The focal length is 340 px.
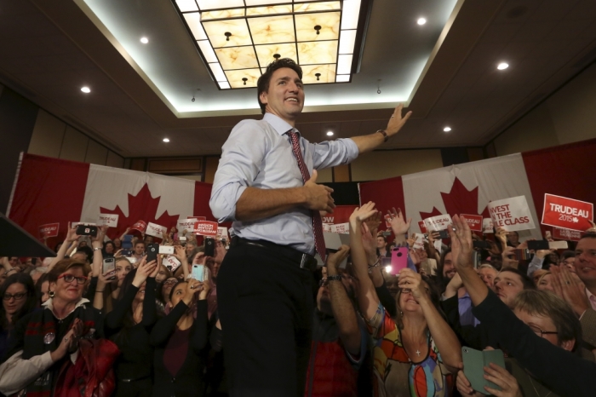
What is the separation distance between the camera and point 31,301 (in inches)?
85.5

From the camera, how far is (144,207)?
5.90 metres

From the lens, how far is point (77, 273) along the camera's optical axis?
2.03 meters

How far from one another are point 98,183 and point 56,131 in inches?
71.8

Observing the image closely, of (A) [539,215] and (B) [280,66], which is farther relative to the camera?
(A) [539,215]

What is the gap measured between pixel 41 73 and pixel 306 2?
4023mm

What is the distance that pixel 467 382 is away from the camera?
4.25 feet

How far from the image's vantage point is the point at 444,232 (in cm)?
270

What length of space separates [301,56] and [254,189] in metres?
4.61

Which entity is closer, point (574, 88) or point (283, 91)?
point (283, 91)

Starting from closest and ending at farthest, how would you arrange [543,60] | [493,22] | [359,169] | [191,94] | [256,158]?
[256,158]
[493,22]
[543,60]
[191,94]
[359,169]

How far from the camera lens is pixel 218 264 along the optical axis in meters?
2.84

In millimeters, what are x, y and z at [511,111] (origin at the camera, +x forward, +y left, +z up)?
(6223, -3865, 1581)

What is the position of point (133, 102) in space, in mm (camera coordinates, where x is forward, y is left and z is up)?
(5777, 2772, 1611)

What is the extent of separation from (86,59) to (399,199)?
524 cm

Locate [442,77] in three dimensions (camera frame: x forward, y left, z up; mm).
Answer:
(5090, -2139, 1798)

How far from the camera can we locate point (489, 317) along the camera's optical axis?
3.70 feet

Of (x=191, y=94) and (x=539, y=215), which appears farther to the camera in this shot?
(x=191, y=94)

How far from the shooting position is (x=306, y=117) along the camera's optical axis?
6.18m

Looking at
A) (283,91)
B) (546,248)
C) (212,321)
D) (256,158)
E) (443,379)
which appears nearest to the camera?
(256,158)

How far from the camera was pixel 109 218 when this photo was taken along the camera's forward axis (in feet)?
16.7

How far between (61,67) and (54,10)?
1.24 m

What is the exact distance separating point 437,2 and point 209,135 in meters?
4.64
